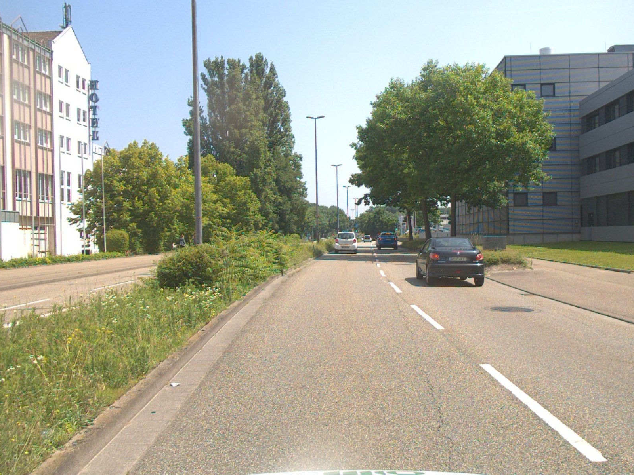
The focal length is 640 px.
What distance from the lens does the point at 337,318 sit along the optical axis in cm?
1153

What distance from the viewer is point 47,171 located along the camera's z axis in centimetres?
5379

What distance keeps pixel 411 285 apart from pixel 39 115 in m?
43.9

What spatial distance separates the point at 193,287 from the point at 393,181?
129 feet

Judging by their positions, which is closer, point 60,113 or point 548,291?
point 548,291

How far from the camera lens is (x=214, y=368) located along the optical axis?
736 cm

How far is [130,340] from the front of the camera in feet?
22.9

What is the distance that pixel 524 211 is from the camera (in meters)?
53.9

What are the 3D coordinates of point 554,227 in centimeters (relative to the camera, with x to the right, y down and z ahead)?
(2017, -86, 5374)

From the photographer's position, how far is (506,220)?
2154 inches

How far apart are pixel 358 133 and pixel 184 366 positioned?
34.1 m

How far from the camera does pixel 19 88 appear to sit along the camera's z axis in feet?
164

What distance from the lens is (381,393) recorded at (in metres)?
6.26

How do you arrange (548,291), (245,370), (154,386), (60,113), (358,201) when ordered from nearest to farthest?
(154,386) → (245,370) → (548,291) → (60,113) → (358,201)

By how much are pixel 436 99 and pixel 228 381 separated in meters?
31.2

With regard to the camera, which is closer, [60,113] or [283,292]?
[283,292]

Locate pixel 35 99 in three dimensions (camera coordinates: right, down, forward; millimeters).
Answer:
(-22613, -10601, 52185)

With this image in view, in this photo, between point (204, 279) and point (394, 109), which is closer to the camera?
point (204, 279)

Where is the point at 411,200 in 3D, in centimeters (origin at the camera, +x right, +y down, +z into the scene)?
(741, -276, 5000)

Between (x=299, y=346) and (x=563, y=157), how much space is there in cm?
5031

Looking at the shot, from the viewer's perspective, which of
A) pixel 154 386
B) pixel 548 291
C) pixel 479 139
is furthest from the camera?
pixel 479 139

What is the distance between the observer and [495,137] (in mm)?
35506

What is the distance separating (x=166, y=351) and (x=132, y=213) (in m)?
44.6
